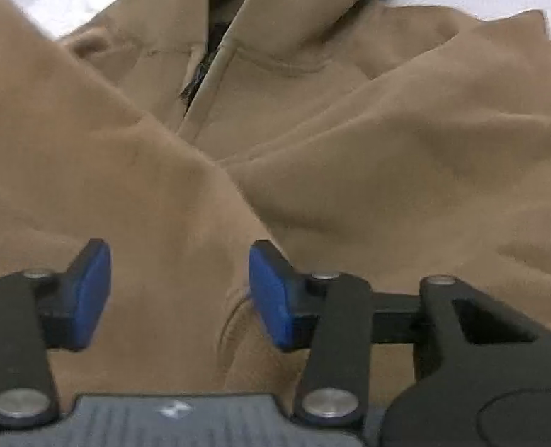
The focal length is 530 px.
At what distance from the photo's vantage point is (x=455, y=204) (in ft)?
0.779

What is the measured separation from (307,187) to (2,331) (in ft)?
0.575

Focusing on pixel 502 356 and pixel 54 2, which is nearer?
pixel 502 356

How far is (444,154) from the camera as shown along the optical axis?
9.52 inches

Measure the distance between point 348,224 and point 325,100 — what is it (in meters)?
0.134

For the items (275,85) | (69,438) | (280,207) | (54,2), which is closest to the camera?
(69,438)

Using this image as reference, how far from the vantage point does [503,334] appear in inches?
3.25

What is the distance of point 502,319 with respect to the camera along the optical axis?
0.084 meters

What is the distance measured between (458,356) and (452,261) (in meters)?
0.154

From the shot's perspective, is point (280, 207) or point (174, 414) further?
point (280, 207)

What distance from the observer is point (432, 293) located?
9.4 cm

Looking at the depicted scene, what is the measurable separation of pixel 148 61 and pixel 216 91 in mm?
95

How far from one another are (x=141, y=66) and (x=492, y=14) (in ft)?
1.004

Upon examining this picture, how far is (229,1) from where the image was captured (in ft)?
1.331

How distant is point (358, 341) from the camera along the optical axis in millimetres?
79

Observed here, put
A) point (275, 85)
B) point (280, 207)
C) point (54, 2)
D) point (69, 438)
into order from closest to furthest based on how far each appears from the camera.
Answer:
point (69, 438)
point (280, 207)
point (275, 85)
point (54, 2)

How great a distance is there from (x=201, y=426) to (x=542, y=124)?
0.783 ft

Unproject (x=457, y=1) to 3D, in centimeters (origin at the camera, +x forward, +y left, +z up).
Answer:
(42.3, -17.1, 18.9)

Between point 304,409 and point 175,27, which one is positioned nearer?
point 304,409

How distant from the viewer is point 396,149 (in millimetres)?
241

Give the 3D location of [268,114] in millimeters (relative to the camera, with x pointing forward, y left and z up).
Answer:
(342, 4, 72)

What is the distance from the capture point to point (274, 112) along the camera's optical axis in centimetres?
34.1

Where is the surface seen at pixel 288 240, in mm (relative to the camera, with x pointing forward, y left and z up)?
(235, -6, -8)
